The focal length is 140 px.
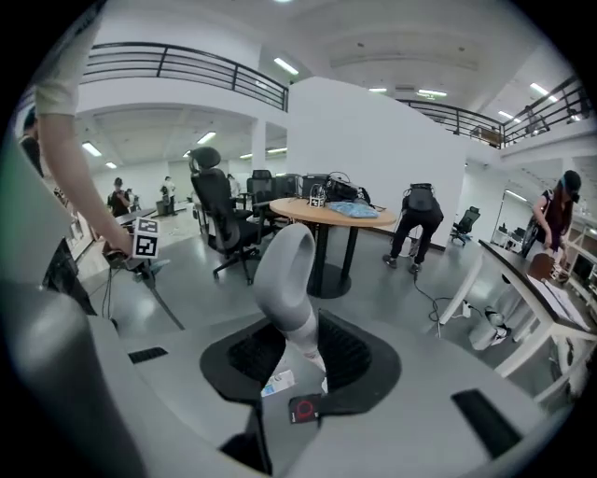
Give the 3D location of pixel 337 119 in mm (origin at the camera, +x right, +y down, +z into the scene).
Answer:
(772, -2707, 2555)

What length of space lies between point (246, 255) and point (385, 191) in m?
2.77

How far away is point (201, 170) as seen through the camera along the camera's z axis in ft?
2.75

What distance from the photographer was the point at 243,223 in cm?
149.3

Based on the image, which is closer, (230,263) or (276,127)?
(230,263)

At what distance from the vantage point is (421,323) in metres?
0.87

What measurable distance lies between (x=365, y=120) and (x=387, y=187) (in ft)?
4.91

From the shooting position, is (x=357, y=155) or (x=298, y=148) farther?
(x=298, y=148)

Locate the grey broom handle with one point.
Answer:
(286, 281)

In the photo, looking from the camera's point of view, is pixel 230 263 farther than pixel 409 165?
No

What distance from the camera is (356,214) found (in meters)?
0.74

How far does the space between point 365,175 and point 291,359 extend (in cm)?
316.7

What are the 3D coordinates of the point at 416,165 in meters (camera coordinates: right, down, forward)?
(2.173, -1.428, 2.073)

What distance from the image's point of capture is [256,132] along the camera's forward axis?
274.4cm

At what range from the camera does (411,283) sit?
1.36 metres

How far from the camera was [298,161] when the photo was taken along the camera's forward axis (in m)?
3.37

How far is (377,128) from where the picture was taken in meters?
2.22

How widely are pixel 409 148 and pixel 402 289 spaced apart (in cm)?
261.2

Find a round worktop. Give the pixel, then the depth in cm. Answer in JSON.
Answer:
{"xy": [335, 216], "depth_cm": 77.5}
